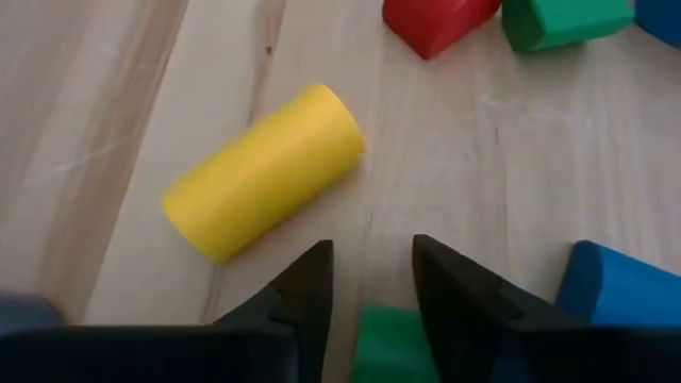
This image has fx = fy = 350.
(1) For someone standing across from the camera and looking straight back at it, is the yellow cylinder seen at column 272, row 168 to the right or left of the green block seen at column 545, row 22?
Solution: Right.
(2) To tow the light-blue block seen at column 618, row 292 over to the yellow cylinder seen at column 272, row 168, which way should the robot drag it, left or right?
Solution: Left.
